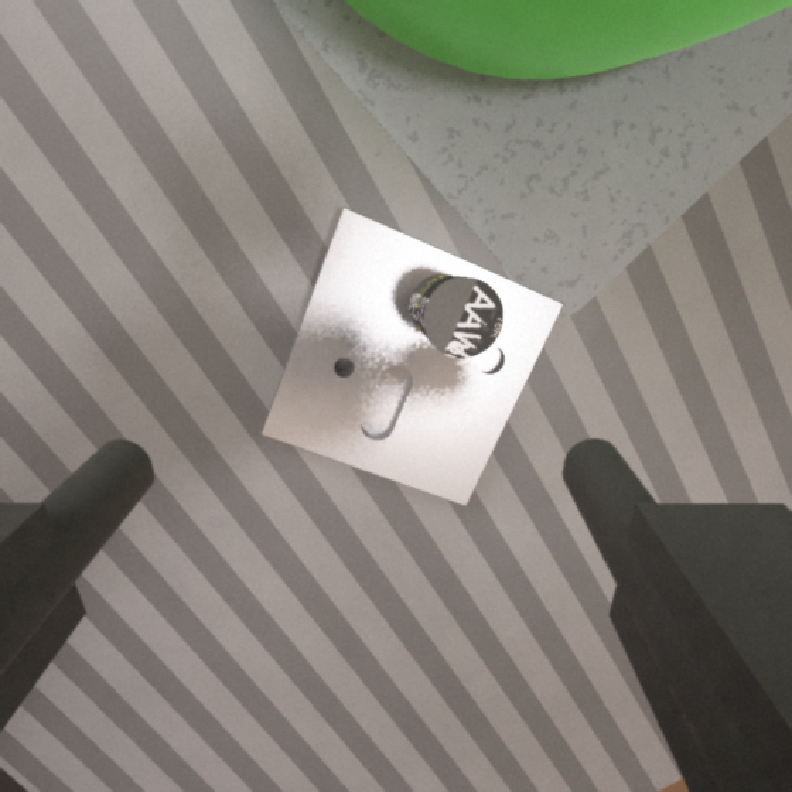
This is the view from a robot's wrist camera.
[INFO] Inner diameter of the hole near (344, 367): 0.7 cm
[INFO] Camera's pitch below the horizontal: 75°
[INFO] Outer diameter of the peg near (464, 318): 2.3 cm
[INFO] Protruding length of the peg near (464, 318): 4.0 cm
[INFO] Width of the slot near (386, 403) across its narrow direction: 1.2 cm
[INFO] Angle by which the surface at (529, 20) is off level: 83°
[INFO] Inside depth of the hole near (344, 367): 1.2 cm
